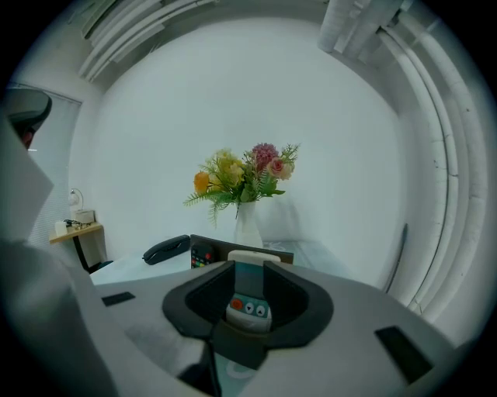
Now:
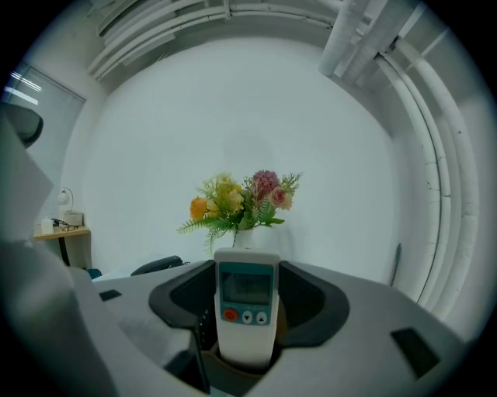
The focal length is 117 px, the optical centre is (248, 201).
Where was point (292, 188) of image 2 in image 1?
[291, 159]
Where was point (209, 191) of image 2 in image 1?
[211, 167]
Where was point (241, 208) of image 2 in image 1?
[242, 180]
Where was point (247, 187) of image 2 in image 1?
[247, 161]
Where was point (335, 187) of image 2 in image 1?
[338, 162]
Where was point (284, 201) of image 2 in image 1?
[282, 170]
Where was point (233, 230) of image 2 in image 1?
[236, 202]
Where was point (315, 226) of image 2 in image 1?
[319, 201]
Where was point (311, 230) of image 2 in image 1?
[315, 206]
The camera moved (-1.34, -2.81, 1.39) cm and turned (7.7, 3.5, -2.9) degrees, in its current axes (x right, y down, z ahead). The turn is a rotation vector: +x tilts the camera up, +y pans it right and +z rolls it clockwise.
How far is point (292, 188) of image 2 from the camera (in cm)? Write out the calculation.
In image 1: (291, 159)
Lens distortion: small
With the camera's turn undone = (291, 159) rotated by (-7.7, -3.5, 2.9) degrees = (283, 179)
Shift in x = 283 - 292 = -9 px, too small to triangulate
Depth by eye ~ 25.5 cm
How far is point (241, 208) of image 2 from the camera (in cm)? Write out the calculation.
In image 1: (242, 180)
Lens distortion: small
With the camera's turn undone = (242, 180) rotated by (-7.7, -3.5, 2.9) degrees = (236, 195)
Shift in y = 195 - 208 = -13 px
Pixels from centre = 195 - 201 = -6 px
Depth = (focal length * move down - pixels from centre * move ahead) / shift = (117 * (-2.81) - (-6) * 1.39) / (-13) = (-328.77 - (-8.34)) / (-13) = -320.43 / (-13) = 24.6 cm
